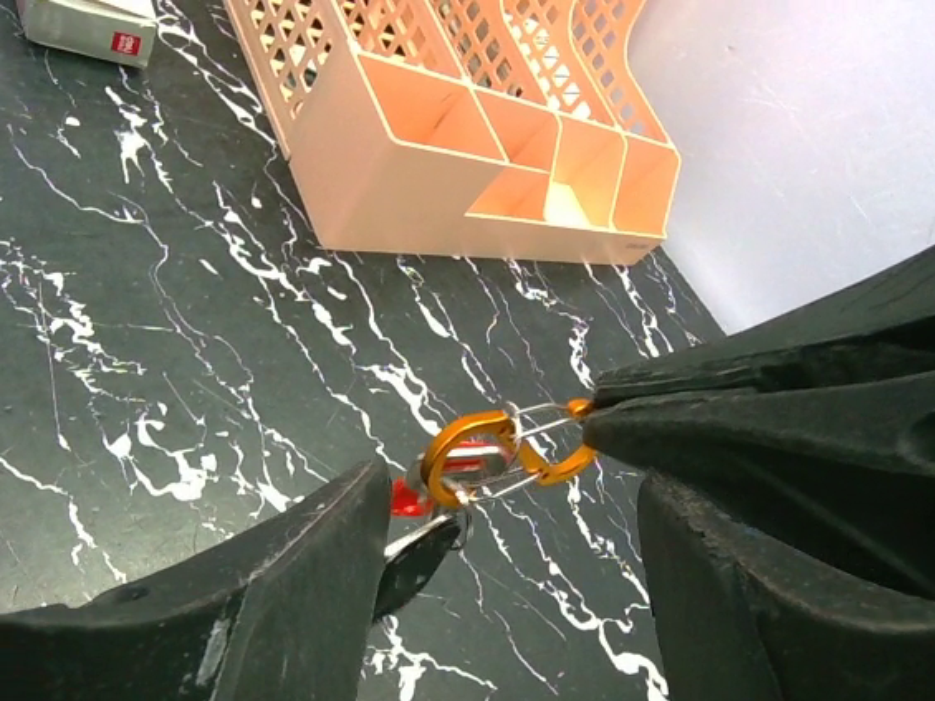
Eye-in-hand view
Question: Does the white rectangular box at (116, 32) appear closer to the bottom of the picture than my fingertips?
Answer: No.

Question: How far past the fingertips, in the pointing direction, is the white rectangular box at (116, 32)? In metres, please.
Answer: It's 0.273m.

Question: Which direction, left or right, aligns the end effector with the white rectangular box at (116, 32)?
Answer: Pretty sure it's left.

